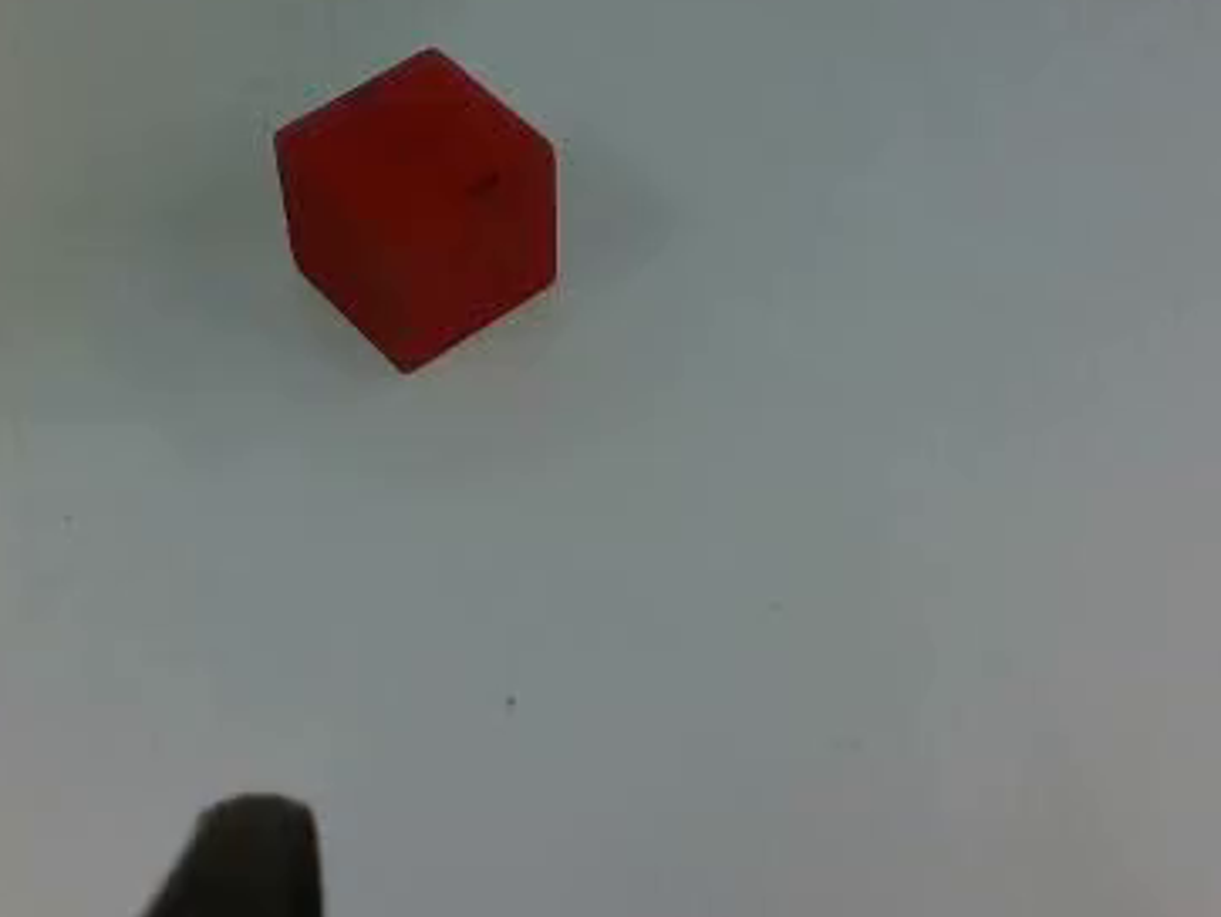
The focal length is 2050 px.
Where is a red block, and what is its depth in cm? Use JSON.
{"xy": [416, 176], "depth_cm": 47.7}
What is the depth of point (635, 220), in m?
0.526
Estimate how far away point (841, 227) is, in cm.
51.8
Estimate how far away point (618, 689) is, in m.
0.436
